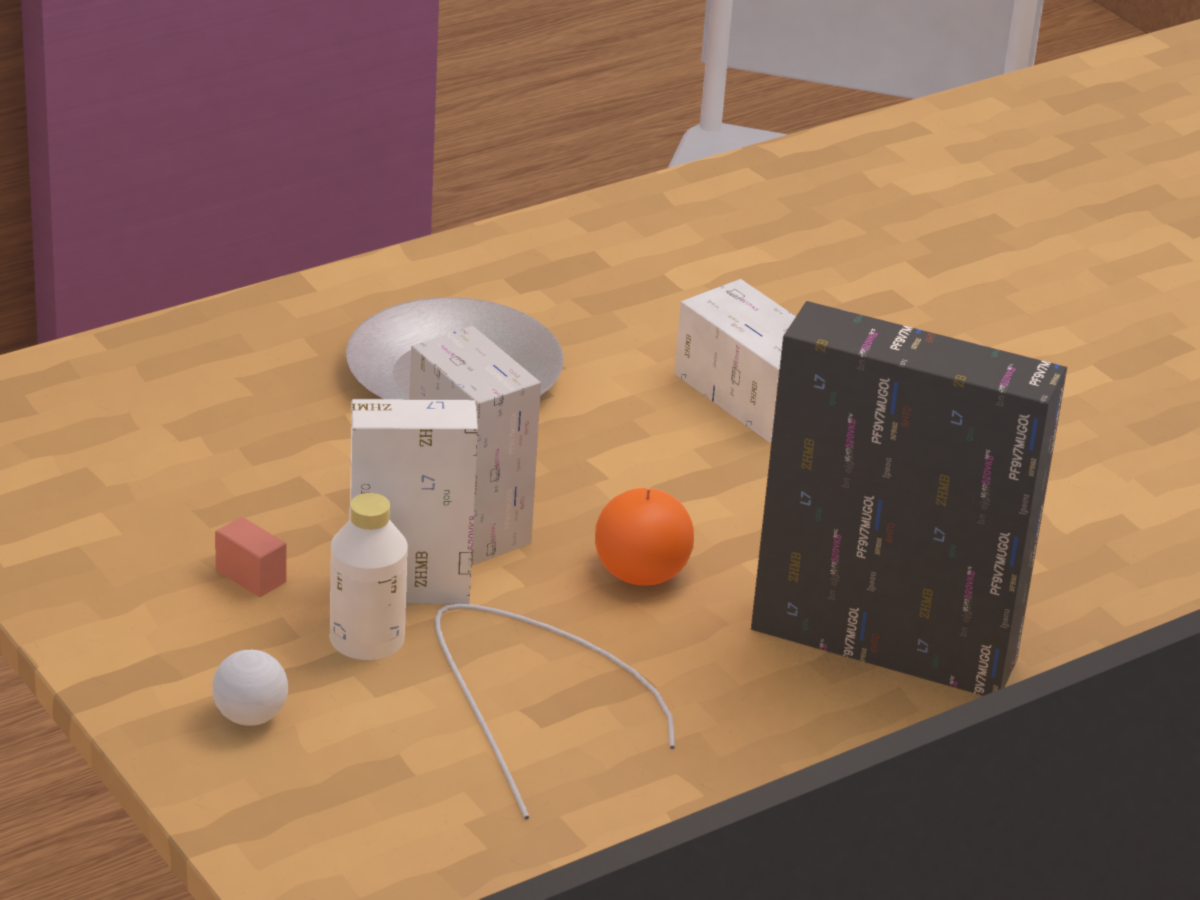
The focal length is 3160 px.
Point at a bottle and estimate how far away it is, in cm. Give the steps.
Pixel: (368, 582)
Edges: (330, 575), (406, 577)
Span in pixels = sqrt((406 - 330)**2 + (577 - 575)**2) = 76 px
True span ~ 5.8 cm
Depth = focal length * true span / span in pixels = 3160 * 5.8 / 76 = 241.2 cm
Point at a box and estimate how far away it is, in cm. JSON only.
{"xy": [422, 486], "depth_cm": 245.1}
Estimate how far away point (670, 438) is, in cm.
273.1
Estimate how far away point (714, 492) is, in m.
2.668
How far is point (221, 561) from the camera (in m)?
2.525
